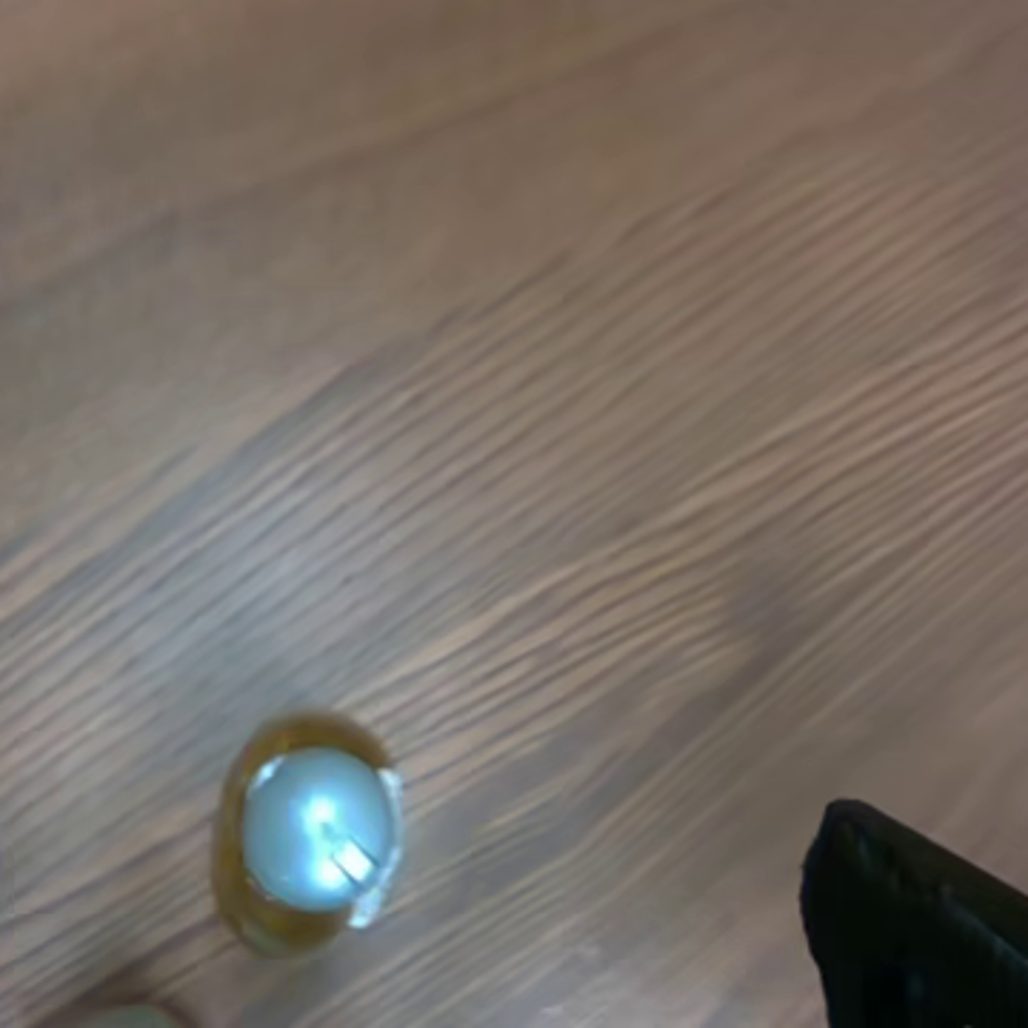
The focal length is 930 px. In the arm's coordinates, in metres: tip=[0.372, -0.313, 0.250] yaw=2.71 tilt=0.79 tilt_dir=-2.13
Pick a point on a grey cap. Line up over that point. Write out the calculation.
Grey cap: pixel (318, 829)
Going straight down, the gripper lands at: (314, 837)
Offset right in the picture ≈ 0.000 m
Offset up in the picture ≈ 0.001 m
Picture right, in the arm's axes = (cos(yaw), sin(yaw)) = (cos(2.71), sin(2.71)) = (-0.908, 0.418)
Picture up, in the arm's axes = (-sin(yaw), cos(yaw)) = (-0.418, -0.908)
Move = offset right × picture right + offset up × picture up = 0.000 × (-0.908, 0.418) + 0.001 × (-0.418, -0.908) = (0.000, -0.001) m
New position = tip + move = (0.372, -0.313) + (0.000, -0.001) = (0.372, -0.314) m
Length of the move = √(0.000² + (-0.001)²) = 0.001 m
Lined up before the move (within 0.02 m)? 0.001 < 0.02, so yes
